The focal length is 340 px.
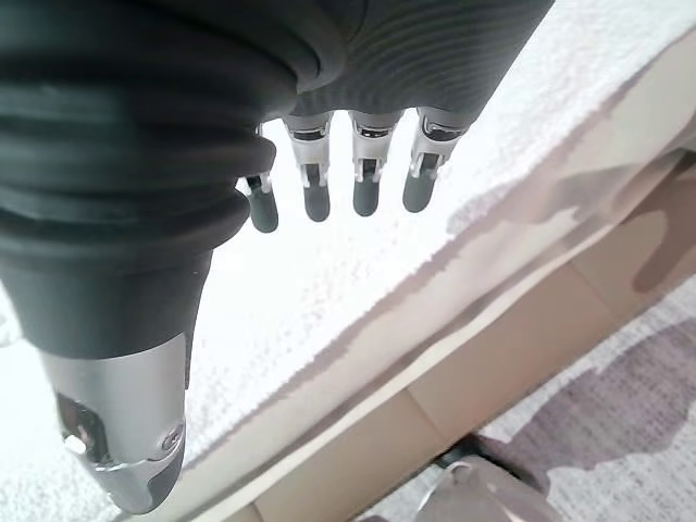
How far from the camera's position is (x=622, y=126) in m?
0.23

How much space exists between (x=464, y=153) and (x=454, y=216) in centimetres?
4.1

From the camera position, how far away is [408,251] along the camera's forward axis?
0.23m

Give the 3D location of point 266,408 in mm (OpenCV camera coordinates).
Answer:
(-47, 96, 252)

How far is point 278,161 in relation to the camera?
23.0 centimetres

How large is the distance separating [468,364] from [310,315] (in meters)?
0.18

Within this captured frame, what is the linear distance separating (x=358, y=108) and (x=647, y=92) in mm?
244

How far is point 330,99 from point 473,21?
3.9 cm

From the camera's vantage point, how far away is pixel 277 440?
0.29 meters

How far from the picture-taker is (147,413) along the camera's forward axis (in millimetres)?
66

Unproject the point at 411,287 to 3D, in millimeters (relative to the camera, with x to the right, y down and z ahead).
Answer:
(57, 7, 244)

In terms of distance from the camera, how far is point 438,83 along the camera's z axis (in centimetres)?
8.9

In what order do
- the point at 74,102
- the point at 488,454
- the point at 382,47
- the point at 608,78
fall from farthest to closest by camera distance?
the point at 488,454
the point at 608,78
the point at 382,47
the point at 74,102

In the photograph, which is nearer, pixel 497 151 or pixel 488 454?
pixel 497 151

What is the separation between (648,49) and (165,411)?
319mm

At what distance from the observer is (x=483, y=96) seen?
0.323 feet

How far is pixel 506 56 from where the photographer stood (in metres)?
0.08

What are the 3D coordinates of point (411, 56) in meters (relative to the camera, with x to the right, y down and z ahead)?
(0.018, -0.050, 0.078)

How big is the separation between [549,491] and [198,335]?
0.48 meters

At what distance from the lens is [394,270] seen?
9.13 inches

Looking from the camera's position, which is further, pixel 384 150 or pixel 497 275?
pixel 497 275

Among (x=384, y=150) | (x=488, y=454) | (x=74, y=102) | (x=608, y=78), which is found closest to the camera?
(x=74, y=102)

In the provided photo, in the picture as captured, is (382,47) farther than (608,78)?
No
